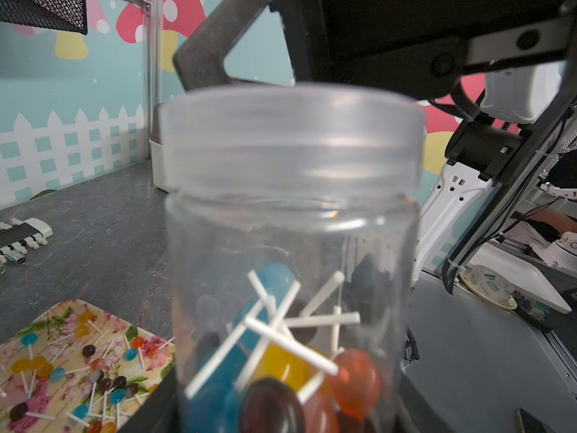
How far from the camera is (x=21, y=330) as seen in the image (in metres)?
0.315

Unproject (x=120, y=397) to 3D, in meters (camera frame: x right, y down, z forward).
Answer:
(-0.206, 0.209, 0.297)

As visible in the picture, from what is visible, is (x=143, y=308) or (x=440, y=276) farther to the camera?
(x=440, y=276)

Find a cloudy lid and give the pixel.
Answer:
(292,139)

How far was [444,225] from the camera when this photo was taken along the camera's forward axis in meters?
0.380

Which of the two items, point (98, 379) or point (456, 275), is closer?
point (98, 379)

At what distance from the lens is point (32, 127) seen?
505mm

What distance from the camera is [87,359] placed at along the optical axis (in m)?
0.321

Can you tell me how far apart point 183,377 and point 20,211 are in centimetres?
67.0

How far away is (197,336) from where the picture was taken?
0.063 meters

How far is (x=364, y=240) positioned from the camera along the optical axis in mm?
59

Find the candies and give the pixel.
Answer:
(281,363)

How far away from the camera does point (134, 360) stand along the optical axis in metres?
0.337

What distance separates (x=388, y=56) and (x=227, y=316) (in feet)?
0.361

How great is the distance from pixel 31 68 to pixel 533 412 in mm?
1154

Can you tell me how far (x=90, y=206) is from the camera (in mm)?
547

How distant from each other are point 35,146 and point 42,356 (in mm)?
458

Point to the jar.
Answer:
(287, 224)

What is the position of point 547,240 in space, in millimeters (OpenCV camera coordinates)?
(1189, 103, 1143)

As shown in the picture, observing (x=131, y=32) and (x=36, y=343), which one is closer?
(x=36, y=343)
